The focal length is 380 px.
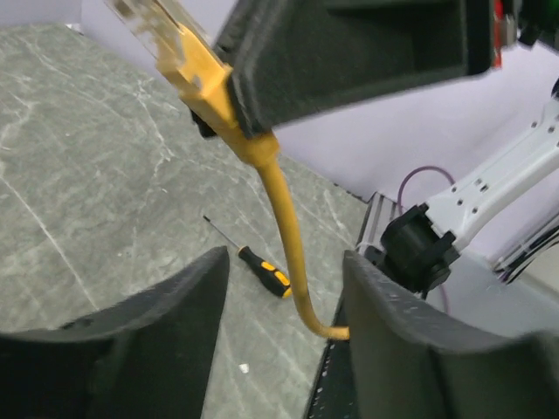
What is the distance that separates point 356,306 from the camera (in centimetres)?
10.5

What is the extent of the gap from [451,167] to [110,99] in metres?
0.606

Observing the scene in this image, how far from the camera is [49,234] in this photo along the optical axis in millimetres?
405

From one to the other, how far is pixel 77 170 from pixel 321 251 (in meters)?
0.345

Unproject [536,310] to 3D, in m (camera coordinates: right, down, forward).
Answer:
(0.480, 0.189, 0.671)

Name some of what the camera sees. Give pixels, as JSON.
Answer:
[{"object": "cable", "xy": [288, 236]}]

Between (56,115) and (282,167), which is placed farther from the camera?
(282,167)

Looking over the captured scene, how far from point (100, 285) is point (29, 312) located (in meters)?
0.063

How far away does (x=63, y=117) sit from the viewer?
0.552m

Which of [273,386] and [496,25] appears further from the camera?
[273,386]

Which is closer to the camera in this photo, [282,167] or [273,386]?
[273,386]

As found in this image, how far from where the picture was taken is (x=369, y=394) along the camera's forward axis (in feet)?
0.283

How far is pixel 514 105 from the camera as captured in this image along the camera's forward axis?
0.592 meters

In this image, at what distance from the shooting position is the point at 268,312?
17.36 inches

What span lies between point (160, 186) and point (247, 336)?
0.244m

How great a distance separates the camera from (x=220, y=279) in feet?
0.435

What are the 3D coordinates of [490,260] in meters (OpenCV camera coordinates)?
(0.422, 0.102, 0.727)

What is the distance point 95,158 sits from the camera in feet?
1.693
